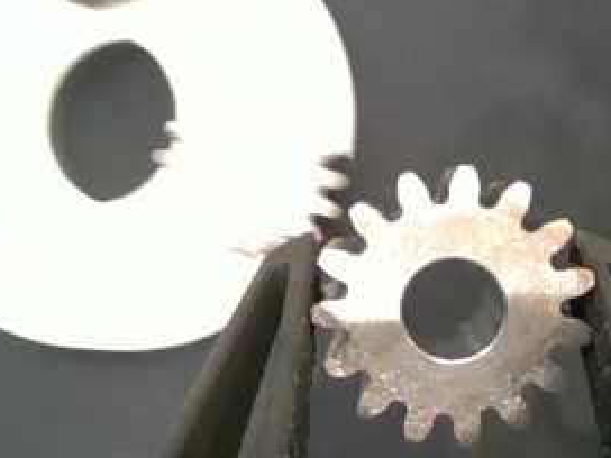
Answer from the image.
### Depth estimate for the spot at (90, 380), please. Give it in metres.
Around 0.228 metres.

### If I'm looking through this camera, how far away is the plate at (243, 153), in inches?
Around 8.6 inches.

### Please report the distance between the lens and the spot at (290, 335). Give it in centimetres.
Around 9.4 centimetres.

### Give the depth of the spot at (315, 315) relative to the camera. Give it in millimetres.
Around 106 millimetres.

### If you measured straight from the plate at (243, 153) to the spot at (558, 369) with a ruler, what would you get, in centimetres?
Around 13.5 centimetres.

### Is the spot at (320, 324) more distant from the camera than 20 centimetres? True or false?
False.

